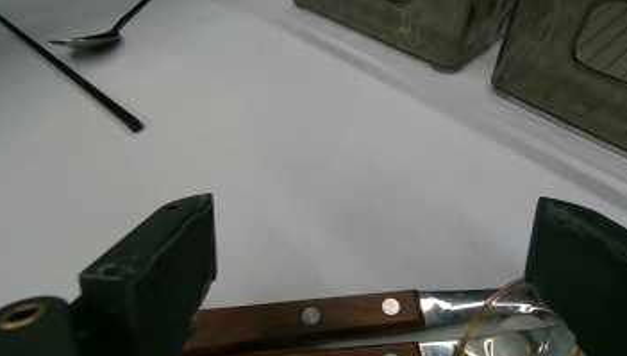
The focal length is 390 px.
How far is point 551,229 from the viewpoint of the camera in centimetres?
8.2

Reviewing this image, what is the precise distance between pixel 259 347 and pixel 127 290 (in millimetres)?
80

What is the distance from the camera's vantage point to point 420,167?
178 mm

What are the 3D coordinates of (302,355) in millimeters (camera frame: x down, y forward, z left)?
(54, 118, 3)

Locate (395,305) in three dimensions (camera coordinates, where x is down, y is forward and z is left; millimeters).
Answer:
(42, 128, -28)

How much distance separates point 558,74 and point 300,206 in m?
0.133

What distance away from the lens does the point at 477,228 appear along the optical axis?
0.153 metres

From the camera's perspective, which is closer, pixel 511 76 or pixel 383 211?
pixel 383 211

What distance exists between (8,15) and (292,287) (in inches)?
14.33

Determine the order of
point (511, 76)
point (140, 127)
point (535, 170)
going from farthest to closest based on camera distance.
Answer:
point (140, 127), point (511, 76), point (535, 170)

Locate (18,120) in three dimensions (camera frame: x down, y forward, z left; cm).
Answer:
(-3.3, 23.5, 17.3)

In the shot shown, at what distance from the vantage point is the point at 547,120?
189 millimetres

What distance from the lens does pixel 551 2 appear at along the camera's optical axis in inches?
6.34

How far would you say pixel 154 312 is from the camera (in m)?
0.064

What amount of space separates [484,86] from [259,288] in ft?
0.530

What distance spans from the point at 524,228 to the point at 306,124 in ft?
0.375

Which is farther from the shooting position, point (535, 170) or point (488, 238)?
point (535, 170)

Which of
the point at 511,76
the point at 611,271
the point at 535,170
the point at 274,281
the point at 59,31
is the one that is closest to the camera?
the point at 611,271

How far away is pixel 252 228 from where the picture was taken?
0.540 ft

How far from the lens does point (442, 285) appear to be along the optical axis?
0.454ft

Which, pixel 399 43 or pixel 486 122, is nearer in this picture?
pixel 486 122

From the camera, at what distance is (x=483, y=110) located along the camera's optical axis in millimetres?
199

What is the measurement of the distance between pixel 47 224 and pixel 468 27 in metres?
0.229
